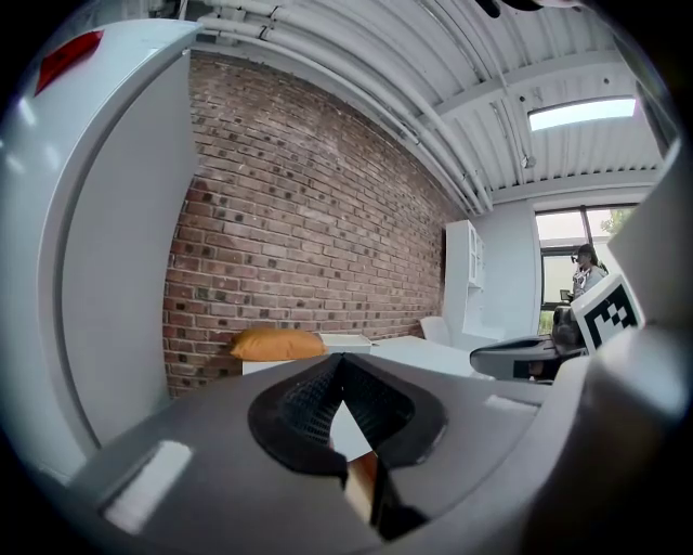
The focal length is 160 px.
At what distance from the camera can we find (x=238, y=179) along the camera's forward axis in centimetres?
61.8

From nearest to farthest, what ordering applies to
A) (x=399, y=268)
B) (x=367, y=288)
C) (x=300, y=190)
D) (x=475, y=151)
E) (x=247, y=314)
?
(x=247, y=314) → (x=300, y=190) → (x=367, y=288) → (x=399, y=268) → (x=475, y=151)

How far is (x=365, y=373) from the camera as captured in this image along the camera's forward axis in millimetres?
84

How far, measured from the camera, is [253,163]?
0.65 m

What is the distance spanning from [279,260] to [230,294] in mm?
269

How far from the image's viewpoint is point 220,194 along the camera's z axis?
57.7 centimetres

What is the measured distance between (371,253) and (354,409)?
102.9cm

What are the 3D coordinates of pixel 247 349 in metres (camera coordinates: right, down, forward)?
(-0.343, 0.268, 0.500)

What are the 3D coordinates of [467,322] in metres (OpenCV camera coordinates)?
(1.602, 0.631, 1.791)

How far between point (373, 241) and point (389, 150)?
92.8 centimetres

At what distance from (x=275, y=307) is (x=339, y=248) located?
46.9 centimetres

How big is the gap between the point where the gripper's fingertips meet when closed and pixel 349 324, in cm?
89.6

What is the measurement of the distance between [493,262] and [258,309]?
3.21 meters

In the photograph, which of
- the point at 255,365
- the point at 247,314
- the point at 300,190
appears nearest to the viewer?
the point at 255,365

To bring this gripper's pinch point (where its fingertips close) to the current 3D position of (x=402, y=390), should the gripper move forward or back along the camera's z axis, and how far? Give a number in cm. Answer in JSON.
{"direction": "back", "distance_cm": 4.9}

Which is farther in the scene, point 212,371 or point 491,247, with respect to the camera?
point 491,247

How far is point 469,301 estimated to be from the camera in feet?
6.20

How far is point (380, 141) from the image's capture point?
1178 mm

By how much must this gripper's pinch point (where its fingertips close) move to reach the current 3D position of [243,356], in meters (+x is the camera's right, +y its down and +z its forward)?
(-0.365, 0.237, 0.378)

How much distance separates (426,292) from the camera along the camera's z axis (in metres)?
1.49

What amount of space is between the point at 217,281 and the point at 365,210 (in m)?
0.94

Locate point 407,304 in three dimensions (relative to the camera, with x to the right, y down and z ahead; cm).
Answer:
(53.4, 25.2, 131.2)

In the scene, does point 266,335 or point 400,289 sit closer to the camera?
point 266,335

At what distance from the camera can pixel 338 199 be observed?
3.049 ft

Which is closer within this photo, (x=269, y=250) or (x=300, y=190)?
(x=269, y=250)

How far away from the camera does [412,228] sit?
4.470 feet

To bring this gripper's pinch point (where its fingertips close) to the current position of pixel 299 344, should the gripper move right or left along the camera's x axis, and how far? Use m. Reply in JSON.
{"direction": "left", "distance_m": 0.188}
